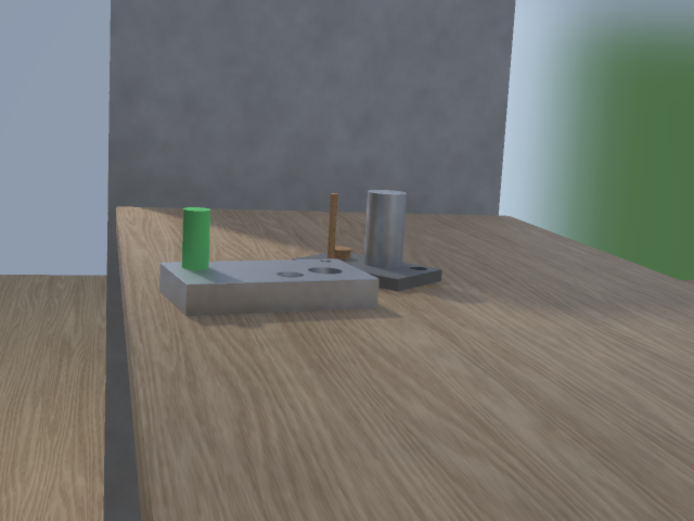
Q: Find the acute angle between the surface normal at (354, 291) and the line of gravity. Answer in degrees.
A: 90 deg.
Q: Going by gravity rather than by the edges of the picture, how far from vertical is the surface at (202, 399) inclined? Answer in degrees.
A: 90 deg.
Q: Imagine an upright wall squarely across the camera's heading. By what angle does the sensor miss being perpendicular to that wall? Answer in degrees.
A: 80 deg.
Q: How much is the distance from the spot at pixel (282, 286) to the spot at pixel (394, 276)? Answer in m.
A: 0.15 meters.
